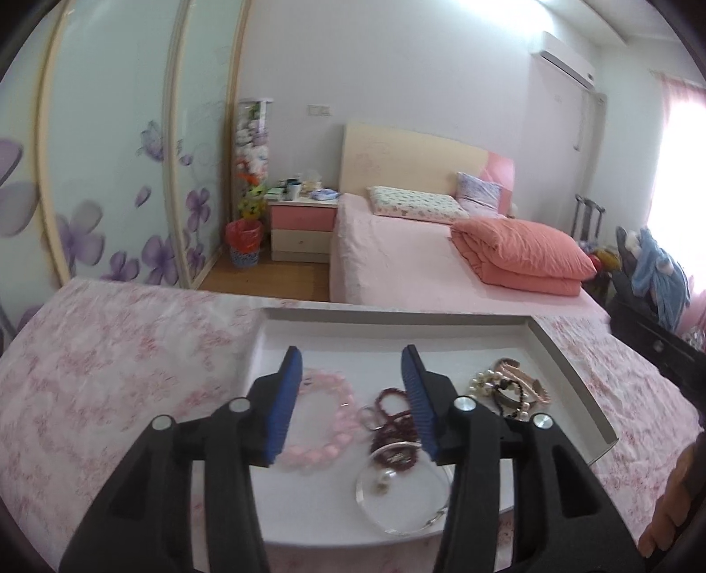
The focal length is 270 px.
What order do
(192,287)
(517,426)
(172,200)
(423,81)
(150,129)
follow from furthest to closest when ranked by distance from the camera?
(423,81) → (192,287) → (172,200) → (150,129) → (517,426)

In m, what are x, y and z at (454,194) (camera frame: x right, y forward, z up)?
(0.833, 2.046, 0.752)

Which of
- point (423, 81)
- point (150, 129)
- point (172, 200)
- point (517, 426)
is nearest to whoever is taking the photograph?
point (517, 426)

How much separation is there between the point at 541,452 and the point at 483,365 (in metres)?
0.237

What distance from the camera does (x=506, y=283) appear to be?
42.48 inches

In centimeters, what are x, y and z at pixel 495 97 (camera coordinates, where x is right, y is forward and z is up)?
(120.7, 166.7, 159.8)

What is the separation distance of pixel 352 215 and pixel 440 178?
886 mm

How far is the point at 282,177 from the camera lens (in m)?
1.969

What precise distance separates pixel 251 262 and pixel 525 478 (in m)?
1.946

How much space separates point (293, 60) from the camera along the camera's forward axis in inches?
58.25

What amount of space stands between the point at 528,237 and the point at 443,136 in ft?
4.179

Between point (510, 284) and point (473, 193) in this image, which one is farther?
point (473, 193)

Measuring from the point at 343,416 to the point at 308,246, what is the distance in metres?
1.778

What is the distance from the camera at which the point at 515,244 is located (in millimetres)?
1023

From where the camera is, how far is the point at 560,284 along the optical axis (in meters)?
1.055

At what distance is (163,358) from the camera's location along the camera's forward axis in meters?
0.219

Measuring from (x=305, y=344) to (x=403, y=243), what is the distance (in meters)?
1.171

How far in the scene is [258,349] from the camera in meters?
0.235

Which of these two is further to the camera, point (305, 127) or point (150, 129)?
point (305, 127)

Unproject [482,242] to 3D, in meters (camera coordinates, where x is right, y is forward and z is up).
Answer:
(0.612, 1.179, 0.207)

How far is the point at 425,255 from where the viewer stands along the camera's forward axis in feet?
4.149

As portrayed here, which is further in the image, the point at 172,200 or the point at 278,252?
the point at 278,252

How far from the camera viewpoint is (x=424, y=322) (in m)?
0.285
